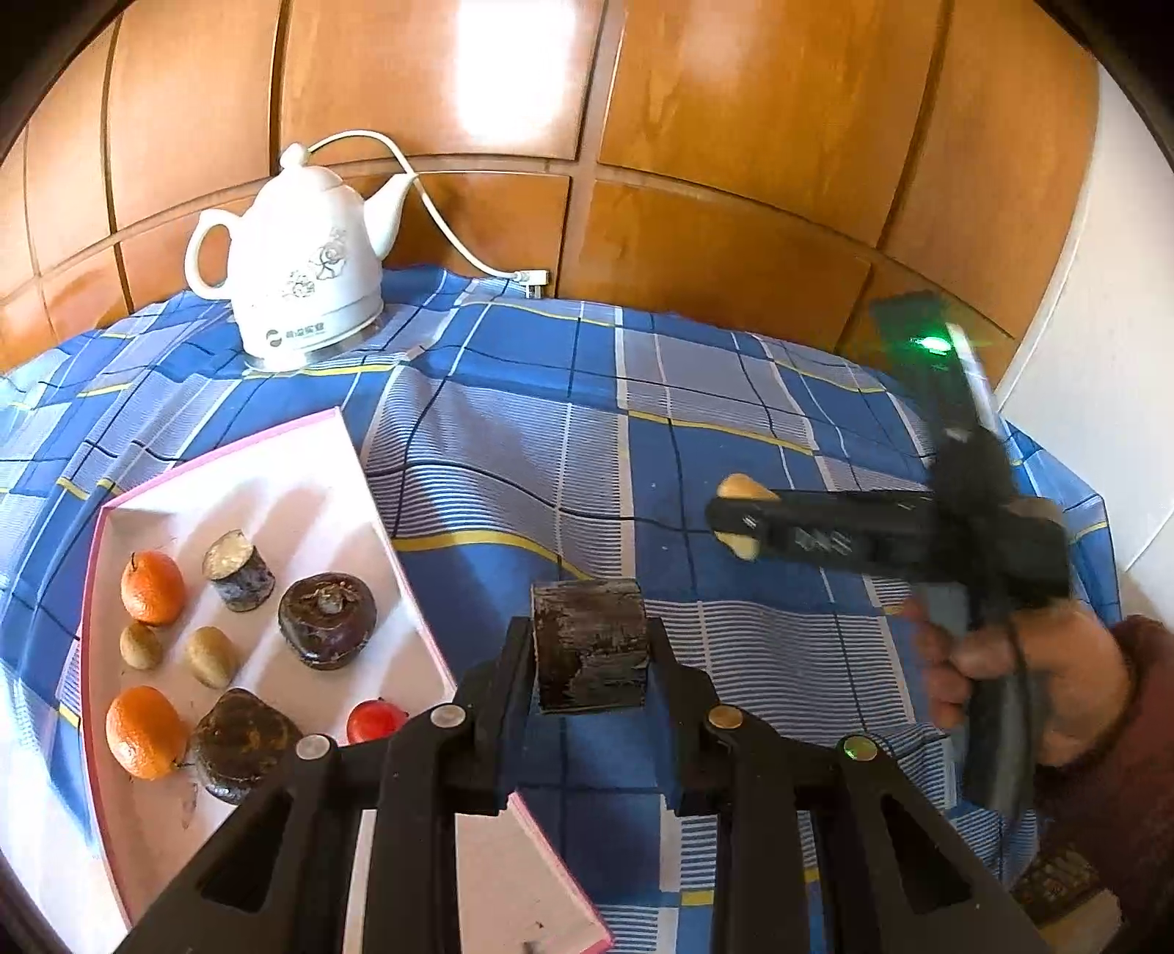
<question>Would pulling the red tomato seen at (x=373, y=723) to the right bring it closer to the centre of the photo?</question>
<answer>yes</answer>
<question>Were this image turned on its side counterclockwise, would the dark round fruit seen at (x=326, y=621) be shown above or below the dark brown cylindrical chunk?</question>
<answer>below</answer>
<question>If you counted objects on each side of the photo's vertical midline, which side's count, right or left, would include the white kettle?</question>
<answer>left</answer>
<question>Which side of the white kettle is the midpoint between the dark brown cylindrical chunk and the white kettle, right or left?</question>
<answer>right</answer>
<question>Turn the image a quarter turn anticlockwise: which of the dark round fruit seen at (x=326, y=621) or the white kettle is then nearer the left-hand edge?</question>
<answer>the white kettle</answer>
<question>Does the dark round fruit seen at (x=326, y=621) fall short of being as close to the camera as the white kettle?</question>
<answer>no</answer>
